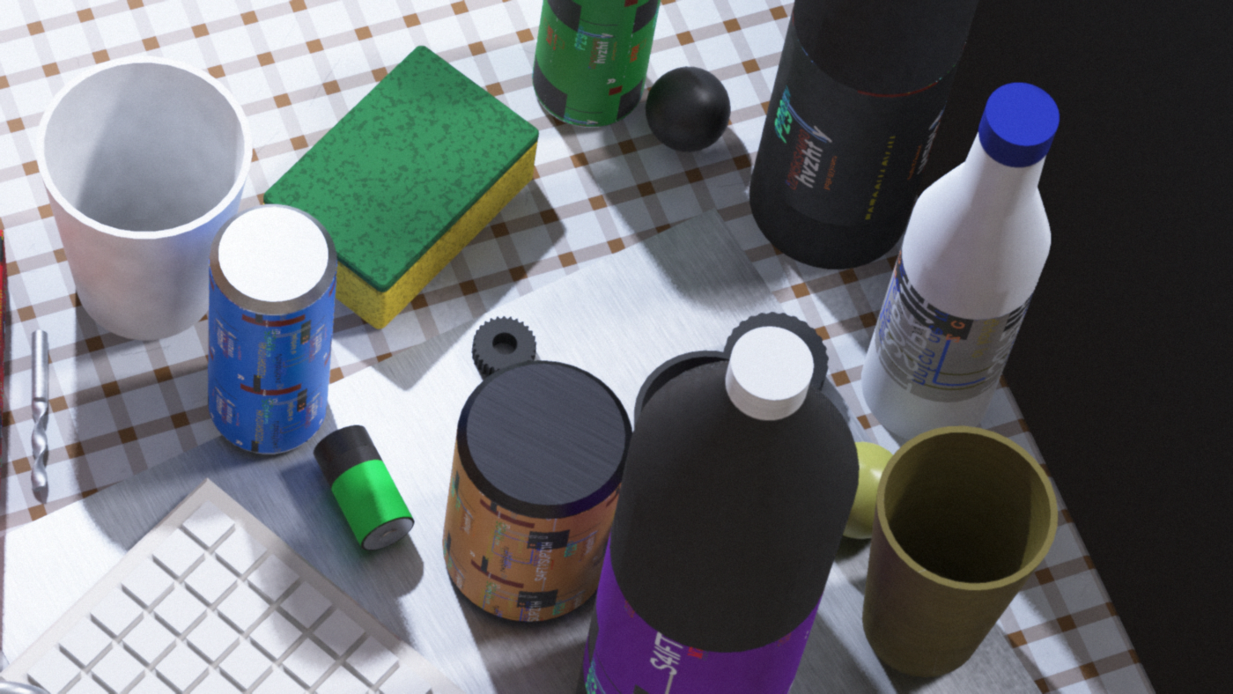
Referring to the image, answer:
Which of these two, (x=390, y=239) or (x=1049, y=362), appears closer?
(x=390, y=239)

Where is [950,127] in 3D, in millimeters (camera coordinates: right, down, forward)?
(213, -140, 2436)

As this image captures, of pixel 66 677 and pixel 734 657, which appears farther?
pixel 66 677

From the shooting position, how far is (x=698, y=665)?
150.8 centimetres

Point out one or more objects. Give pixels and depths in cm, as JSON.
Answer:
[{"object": "sponge", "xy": [409, 180], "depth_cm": 172.0}, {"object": "cup", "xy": [143, 179], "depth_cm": 171.6}]

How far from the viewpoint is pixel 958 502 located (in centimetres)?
164.5

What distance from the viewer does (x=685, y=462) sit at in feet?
4.648

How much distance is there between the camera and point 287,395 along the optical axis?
1.643 meters

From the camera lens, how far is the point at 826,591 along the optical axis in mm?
1686

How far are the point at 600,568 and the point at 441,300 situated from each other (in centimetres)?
16.4

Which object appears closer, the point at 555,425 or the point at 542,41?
the point at 555,425

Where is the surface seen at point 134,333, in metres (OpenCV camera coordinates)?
(-0.215, -0.006, 1.707)

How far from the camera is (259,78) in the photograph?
1787 mm

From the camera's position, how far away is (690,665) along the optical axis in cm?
150.9

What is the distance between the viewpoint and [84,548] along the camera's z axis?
5.450 ft

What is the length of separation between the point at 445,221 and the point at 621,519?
10.97 inches

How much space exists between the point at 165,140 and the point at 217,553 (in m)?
0.188

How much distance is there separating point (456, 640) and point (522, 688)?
0.036 meters
